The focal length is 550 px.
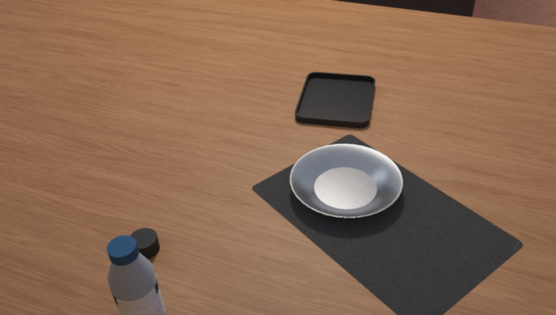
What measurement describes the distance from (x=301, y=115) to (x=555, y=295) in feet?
1.625

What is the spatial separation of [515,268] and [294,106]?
0.475 meters

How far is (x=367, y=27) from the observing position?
4.096ft

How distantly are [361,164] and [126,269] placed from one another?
1.395 ft

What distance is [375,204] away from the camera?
0.783m

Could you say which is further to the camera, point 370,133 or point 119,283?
point 370,133

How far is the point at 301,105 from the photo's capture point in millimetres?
1003

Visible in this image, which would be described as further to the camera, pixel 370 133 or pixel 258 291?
pixel 370 133

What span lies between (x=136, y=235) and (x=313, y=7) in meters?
0.823

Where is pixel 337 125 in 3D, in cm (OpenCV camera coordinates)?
(10.3, -5.5, 95.1)

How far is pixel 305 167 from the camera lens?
2.769 feet

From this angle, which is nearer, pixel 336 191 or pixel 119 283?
pixel 119 283

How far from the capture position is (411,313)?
650mm

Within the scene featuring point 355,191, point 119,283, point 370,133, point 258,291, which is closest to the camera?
point 119,283

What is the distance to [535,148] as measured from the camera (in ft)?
2.897

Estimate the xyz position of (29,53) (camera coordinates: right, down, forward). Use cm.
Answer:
(-55.4, -23.1, 121.8)

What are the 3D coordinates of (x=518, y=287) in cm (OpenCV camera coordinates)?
(29.6, 15.9, 67.4)

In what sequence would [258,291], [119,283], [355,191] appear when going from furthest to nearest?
[355,191] → [258,291] → [119,283]

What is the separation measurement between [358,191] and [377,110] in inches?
8.97

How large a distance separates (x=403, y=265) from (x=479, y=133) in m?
0.330

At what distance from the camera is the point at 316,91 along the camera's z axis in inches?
40.92

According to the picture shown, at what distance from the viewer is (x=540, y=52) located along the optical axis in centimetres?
112.8

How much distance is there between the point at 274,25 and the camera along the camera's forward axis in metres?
1.279
